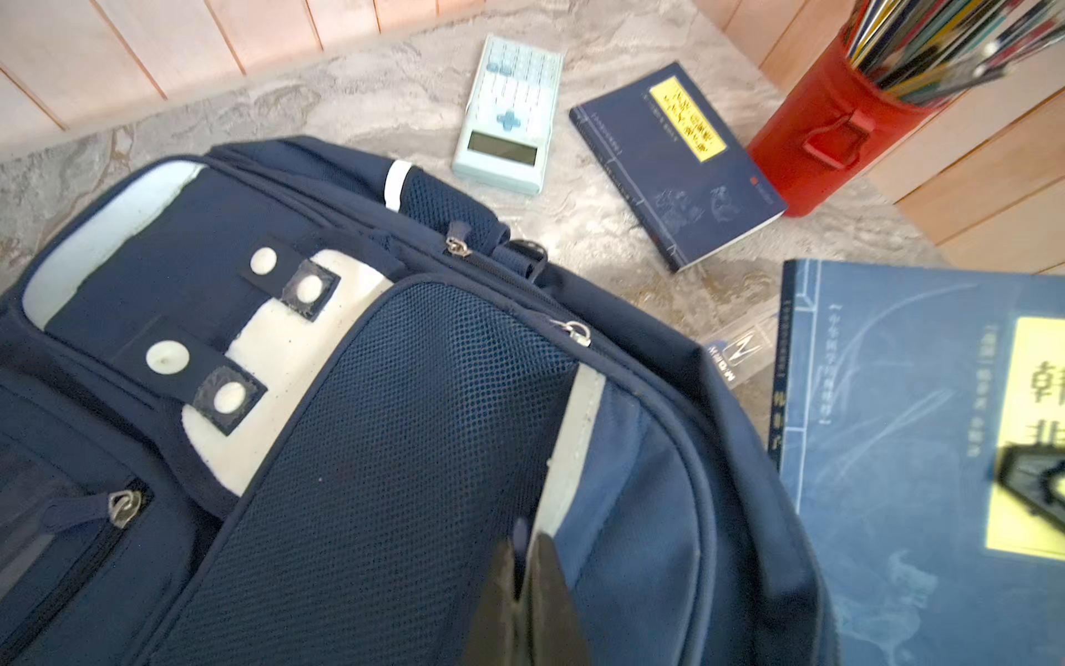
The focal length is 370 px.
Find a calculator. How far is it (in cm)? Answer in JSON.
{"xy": [507, 115], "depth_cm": 34.2}
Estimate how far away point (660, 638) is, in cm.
9.0
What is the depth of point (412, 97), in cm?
35.4
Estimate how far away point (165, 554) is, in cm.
16.2
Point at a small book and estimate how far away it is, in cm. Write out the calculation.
Position in the image: (675, 167)
Opposite edges: (626, 85), (732, 243)
Size in the image = √((732 − 626)² + (243 − 85)²) = 190 px
Actual size ≈ 18.8 cm
Distance from the camera = focal length × actual size / size in the image = 370 × 18.8 / 190 = 36.6 cm
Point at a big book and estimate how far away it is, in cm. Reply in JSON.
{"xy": [893, 432], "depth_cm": 16.2}
